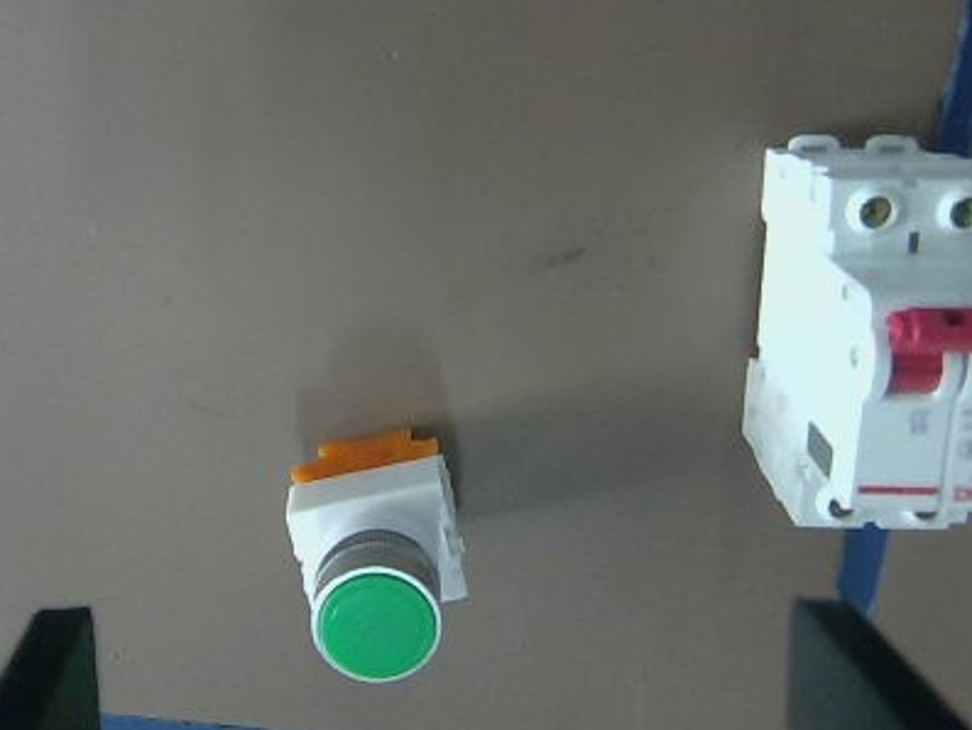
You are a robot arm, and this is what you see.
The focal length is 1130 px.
Q: Edge to edge, how wide is the green-capped button?
A: 1.0 inches
